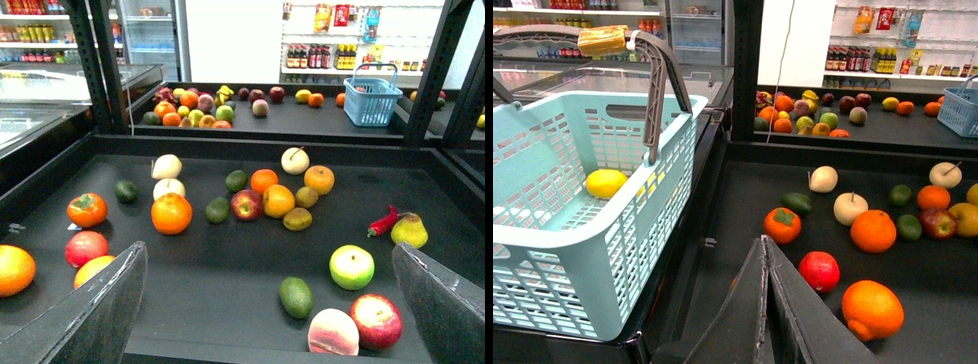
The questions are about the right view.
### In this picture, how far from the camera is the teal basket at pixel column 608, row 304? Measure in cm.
29 centimeters

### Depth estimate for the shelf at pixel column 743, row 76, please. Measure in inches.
37 inches

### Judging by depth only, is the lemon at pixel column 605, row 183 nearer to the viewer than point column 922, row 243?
yes

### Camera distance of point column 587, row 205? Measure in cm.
56 centimeters

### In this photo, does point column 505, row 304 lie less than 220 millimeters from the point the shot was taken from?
no

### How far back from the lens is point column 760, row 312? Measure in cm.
7 centimeters

